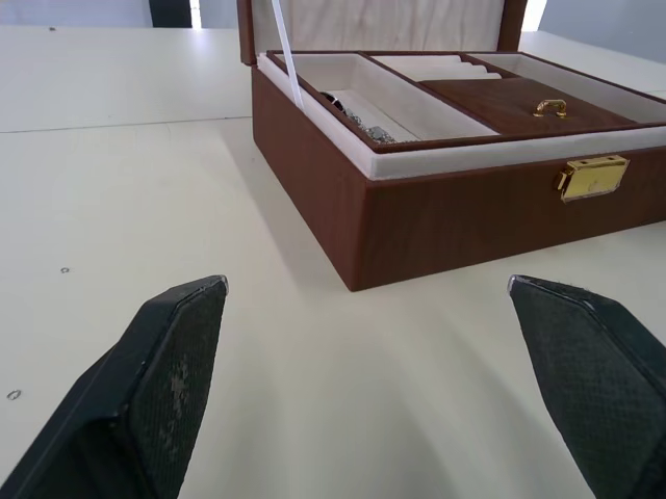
| closest to lens, the gold knob at 546,104 or the point at 207,359 | the point at 207,359 |
| measured depth of the gold clasp at 589,177 | 17.9 cm |
| the point at 401,154 distance from viewpoint | 14.2 cm |
